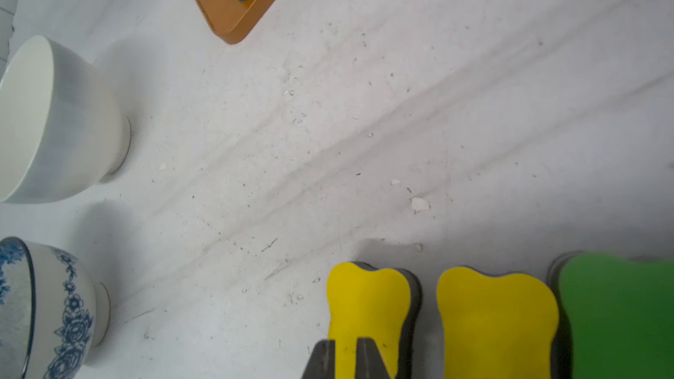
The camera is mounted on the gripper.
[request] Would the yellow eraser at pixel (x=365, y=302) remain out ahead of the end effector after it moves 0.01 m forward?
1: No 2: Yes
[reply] 2
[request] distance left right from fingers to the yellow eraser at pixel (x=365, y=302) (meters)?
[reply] 0.008 m to the right.
